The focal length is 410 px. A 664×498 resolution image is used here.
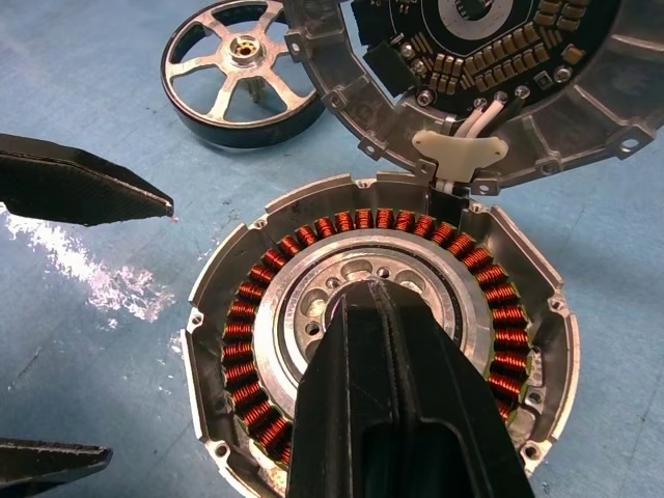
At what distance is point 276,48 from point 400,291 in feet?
0.534

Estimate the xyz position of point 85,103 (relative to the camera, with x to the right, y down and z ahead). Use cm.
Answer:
(-15.3, -9.3, 25.6)

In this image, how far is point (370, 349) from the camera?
0.069 metres

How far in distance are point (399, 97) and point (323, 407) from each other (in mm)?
94

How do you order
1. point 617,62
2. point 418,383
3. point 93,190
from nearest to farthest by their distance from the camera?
point 418,383 → point 617,62 → point 93,190

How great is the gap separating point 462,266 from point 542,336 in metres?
0.027

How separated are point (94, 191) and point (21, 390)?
3.25 inches

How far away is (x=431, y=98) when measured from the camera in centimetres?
11.0

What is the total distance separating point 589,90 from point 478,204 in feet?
0.135

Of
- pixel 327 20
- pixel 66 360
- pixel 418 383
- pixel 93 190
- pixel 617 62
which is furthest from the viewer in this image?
pixel 66 360

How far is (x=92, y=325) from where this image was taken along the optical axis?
0.157m

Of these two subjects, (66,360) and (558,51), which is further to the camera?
(66,360)

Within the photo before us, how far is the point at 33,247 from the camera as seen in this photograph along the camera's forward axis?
0.188 meters

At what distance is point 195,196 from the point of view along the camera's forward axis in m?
0.190

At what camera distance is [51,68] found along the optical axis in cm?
29.4

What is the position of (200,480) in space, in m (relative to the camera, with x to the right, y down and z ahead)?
(-0.038, 0.068, 0.120)

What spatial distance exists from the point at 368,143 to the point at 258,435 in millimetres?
86

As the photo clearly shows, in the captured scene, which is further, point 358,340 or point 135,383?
point 135,383

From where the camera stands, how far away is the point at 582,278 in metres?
0.140

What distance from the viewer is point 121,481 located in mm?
122

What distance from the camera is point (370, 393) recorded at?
0.201 ft

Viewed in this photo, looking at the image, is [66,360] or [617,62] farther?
[66,360]

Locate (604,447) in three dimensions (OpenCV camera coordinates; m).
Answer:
(0.076, 0.054, 0.112)
